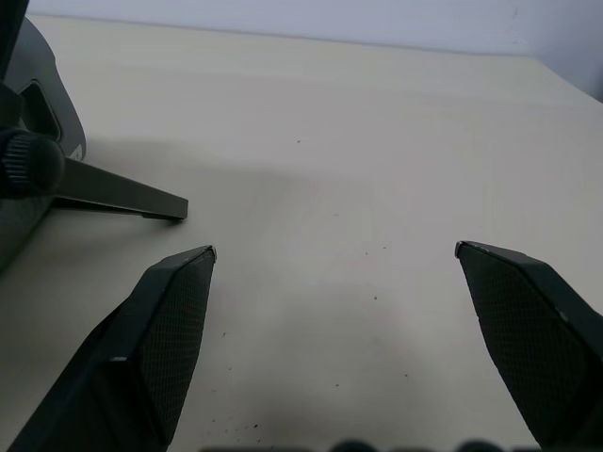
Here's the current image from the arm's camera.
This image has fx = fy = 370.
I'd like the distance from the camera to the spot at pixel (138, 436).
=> 6.5 centimeters
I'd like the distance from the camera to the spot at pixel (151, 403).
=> 6.4 centimeters
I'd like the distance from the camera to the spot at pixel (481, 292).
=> 9.0 centimeters
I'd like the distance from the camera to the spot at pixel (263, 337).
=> 12.8 centimeters
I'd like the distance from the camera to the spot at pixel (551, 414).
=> 6.7 centimeters
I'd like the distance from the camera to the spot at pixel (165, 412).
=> 6.8 centimeters
